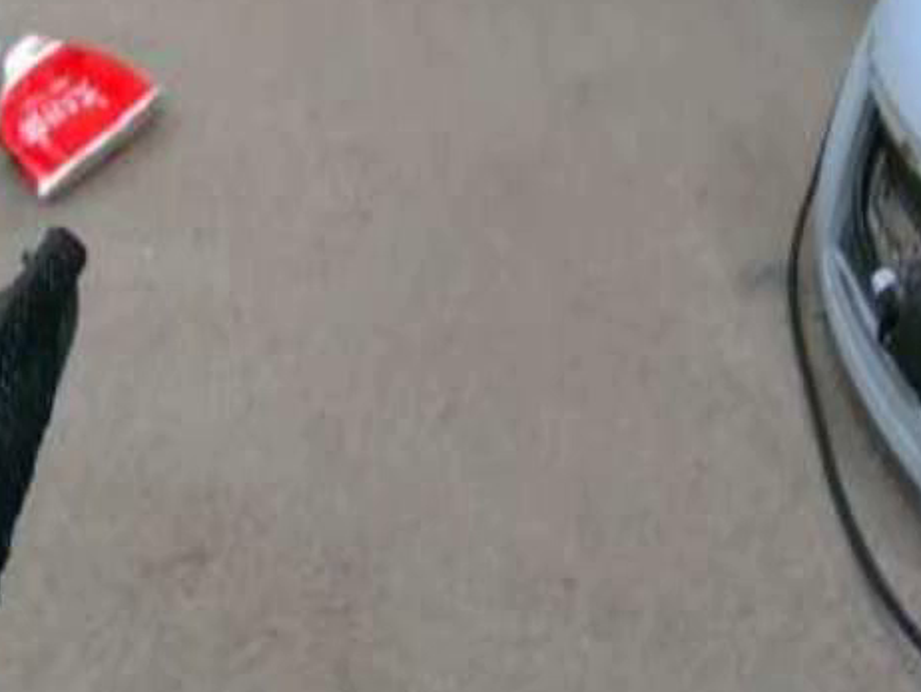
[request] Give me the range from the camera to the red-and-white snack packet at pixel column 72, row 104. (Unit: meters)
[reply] 0.887 m
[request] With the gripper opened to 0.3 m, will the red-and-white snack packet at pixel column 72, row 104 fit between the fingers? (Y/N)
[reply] Y
